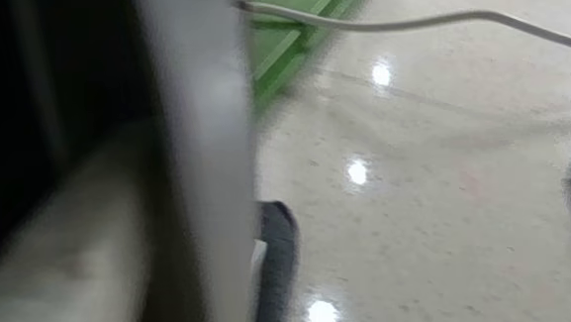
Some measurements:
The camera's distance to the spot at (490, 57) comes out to 20 in.
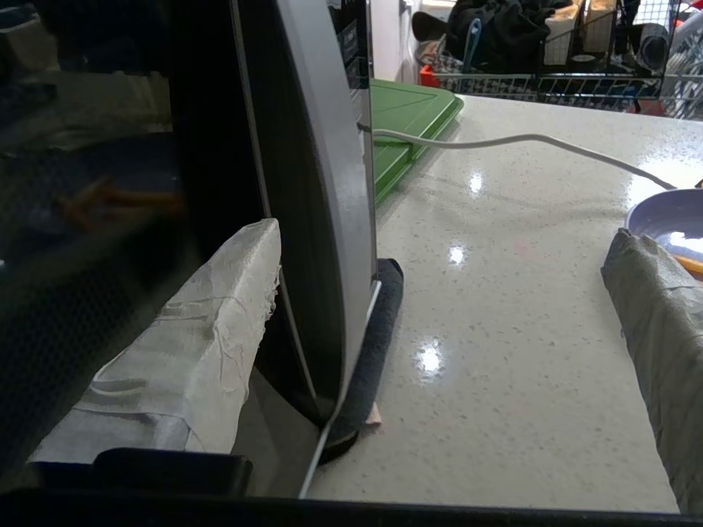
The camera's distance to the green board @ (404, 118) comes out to 23 in.
